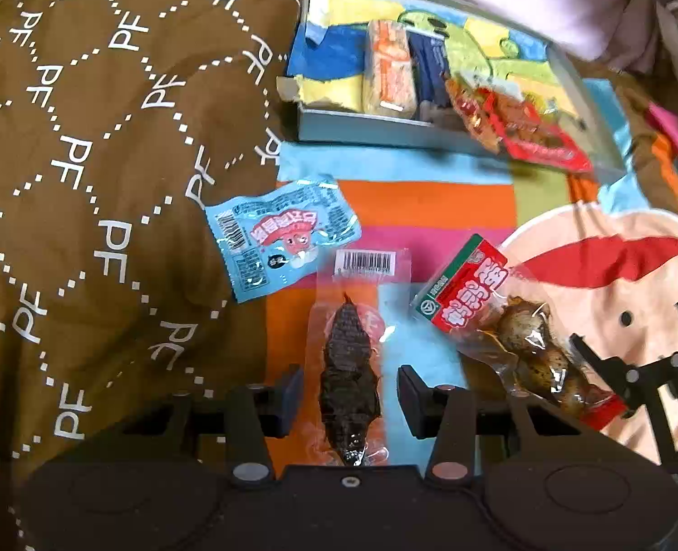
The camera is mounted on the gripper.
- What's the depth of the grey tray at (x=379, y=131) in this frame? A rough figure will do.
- Roughly 24 cm
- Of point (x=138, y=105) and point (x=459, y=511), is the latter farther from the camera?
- No
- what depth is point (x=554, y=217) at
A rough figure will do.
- Roughly 26 cm
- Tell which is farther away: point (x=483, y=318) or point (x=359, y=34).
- Point (x=359, y=34)
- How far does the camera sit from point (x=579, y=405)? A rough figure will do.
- Roughly 14 cm
